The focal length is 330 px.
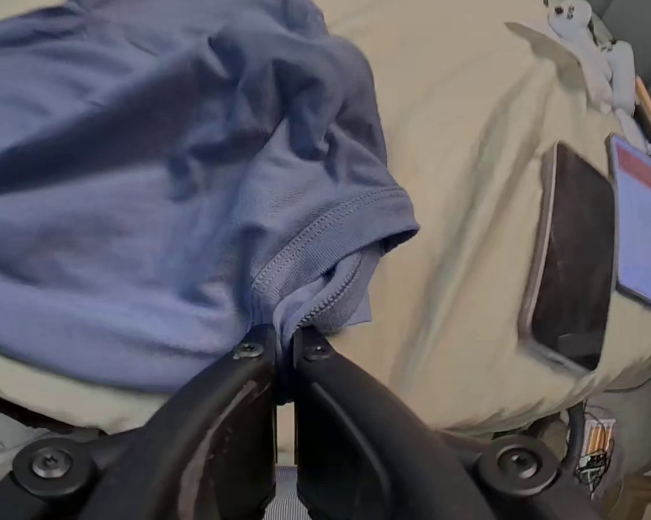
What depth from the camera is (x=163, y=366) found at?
0.133m

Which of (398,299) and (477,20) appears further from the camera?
(477,20)

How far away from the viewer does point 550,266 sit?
179 mm

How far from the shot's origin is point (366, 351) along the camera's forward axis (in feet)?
0.491

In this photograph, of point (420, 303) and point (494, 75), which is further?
point (494, 75)

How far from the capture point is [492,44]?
9.57 inches

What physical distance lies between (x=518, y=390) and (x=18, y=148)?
318 millimetres

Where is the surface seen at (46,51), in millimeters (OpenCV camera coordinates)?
(-224, -156, 158)

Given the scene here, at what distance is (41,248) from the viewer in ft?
0.424

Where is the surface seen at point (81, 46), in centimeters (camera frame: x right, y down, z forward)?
(-18.5, -15.4, 16.3)

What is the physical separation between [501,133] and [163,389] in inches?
10.11

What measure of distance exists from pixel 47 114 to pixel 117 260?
121 millimetres

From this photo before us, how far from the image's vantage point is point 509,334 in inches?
6.51

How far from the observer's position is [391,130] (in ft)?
0.618

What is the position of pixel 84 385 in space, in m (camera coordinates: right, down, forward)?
(-0.115, 0.070, 0.129)

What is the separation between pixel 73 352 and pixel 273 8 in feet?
0.878

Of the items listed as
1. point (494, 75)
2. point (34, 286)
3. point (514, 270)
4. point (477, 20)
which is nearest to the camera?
point (34, 286)

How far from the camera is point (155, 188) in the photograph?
0.157 meters

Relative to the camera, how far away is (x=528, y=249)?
182 mm

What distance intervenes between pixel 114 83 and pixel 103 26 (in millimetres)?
79

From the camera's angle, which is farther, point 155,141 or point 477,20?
point 477,20

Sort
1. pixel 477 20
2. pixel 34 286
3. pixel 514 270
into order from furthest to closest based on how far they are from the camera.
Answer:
pixel 477 20 > pixel 514 270 > pixel 34 286

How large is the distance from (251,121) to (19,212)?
0.144 m
